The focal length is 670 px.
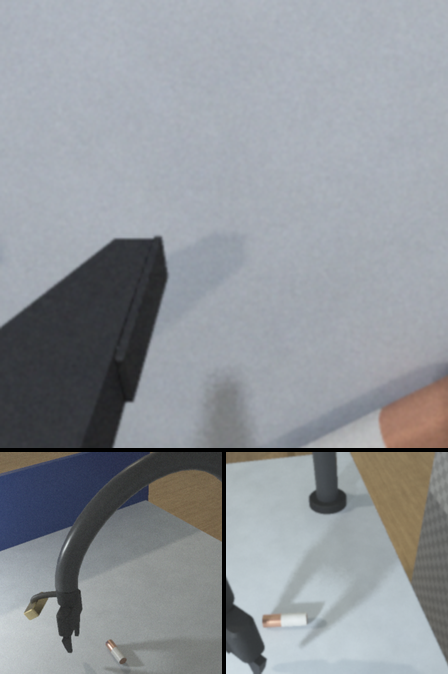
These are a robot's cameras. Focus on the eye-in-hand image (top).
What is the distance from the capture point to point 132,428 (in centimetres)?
21.9

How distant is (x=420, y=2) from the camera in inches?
4.94

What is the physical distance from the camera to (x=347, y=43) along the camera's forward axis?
0.133 m

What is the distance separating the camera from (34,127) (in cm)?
15.5

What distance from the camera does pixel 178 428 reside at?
21.6 centimetres

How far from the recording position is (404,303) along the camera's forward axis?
0.568 ft

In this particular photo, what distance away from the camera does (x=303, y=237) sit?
16.4 cm
